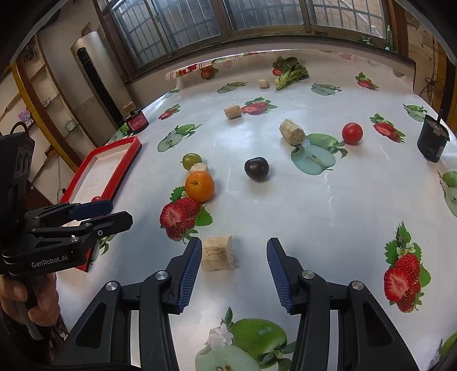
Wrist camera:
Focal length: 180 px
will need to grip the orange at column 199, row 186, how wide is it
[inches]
I'd estimate 1.4 in.

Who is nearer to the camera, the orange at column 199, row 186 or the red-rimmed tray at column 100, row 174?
It's the orange.

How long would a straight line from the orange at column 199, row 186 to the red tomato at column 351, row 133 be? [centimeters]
Best guess: 21.7 cm.

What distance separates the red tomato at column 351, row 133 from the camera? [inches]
Roughly 7.7 in.

